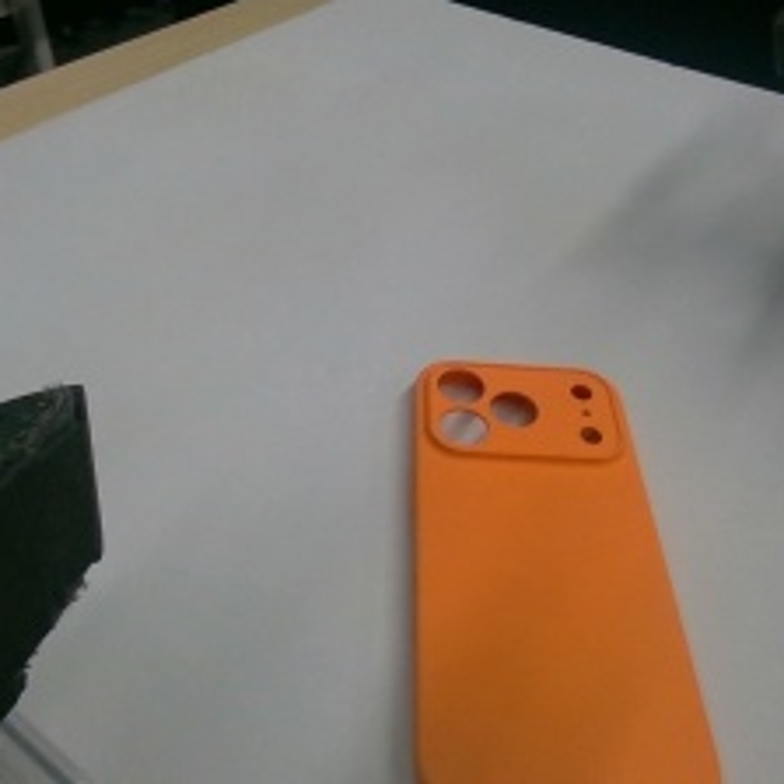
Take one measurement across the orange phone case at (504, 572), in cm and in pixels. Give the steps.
True size ≈ 7.4 cm
Endpoints: (414, 572), (666, 572)
Apparent size = 666 − 414 = 252 px
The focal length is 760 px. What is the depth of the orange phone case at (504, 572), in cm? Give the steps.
Distance = focal length × true size / apparent size = 760 × 7.4 / 252 = 22.3 cm
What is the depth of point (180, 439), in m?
0.260
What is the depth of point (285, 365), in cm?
29.0
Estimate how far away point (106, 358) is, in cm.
28.6
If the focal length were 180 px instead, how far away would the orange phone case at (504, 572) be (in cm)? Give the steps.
Distance = focal length × true size / apparent size = 180 × 7.4 / 252 = 5.3 cm
